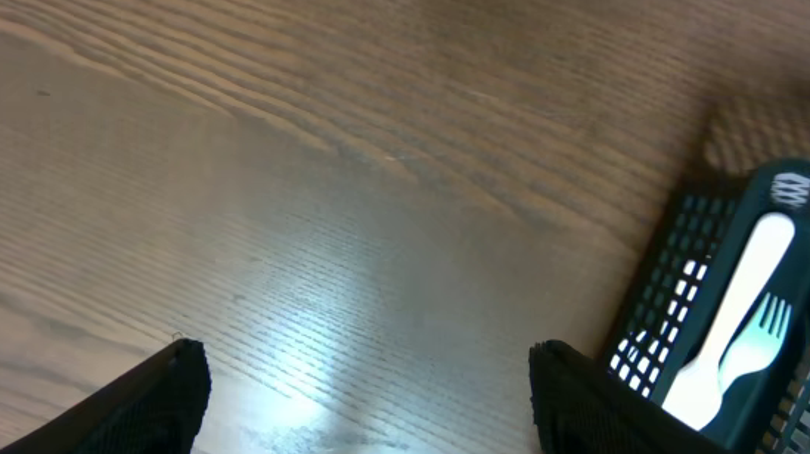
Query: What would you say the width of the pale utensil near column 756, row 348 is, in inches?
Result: Close to 1 in.
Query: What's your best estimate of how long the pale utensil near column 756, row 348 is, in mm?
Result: 71 mm, roughly.
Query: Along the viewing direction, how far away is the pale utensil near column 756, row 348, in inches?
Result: Estimated at 12 in.
